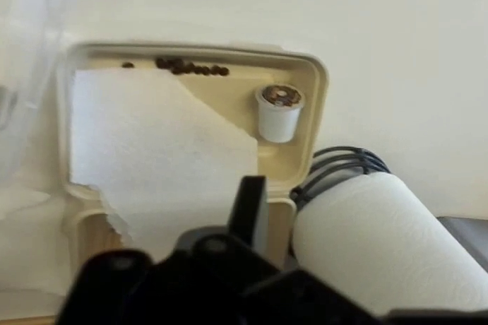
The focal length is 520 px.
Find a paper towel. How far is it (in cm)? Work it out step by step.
Location: (163, 155)
Opposite edges: (105, 205), (192, 95)
Size in pixels = sqrt((192 - 105)**2 + (205 - 95)**2) = 140 px
Actual size ~ 13.5 cm
Depth = focal length * actual size / size in pixels = 520 * 13.5 / 140 = 50.1 cm
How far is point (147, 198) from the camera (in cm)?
51.4
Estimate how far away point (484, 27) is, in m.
0.609
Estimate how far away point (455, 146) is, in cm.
68.5
